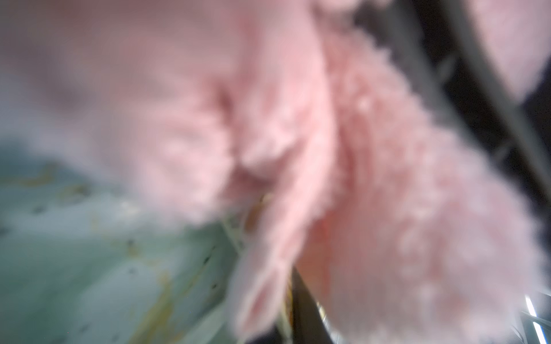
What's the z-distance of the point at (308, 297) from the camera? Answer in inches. 2.5 inches.
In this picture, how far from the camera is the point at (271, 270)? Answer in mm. 52 millimetres.
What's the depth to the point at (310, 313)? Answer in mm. 63 millimetres.
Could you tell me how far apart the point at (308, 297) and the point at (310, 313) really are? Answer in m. 0.005 metres.
